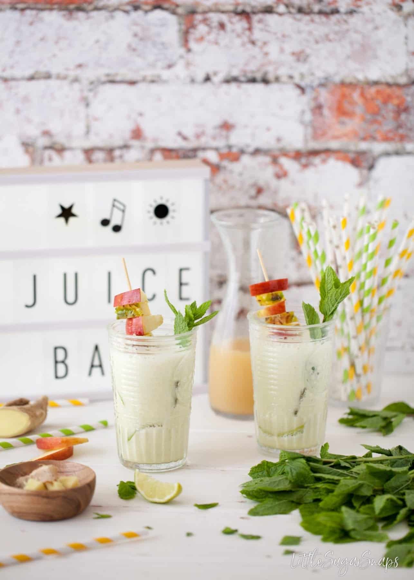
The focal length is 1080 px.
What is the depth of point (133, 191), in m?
1.164
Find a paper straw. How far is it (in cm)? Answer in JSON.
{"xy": [346, 303], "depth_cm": 114.6}
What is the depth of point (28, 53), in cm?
121.7
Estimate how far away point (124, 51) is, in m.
1.224
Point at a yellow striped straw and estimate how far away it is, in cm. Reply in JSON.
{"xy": [353, 289], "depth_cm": 114.8}
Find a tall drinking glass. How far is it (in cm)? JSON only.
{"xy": [152, 395], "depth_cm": 98.0}
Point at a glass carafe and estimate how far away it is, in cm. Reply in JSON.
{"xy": [238, 305], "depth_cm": 113.5}
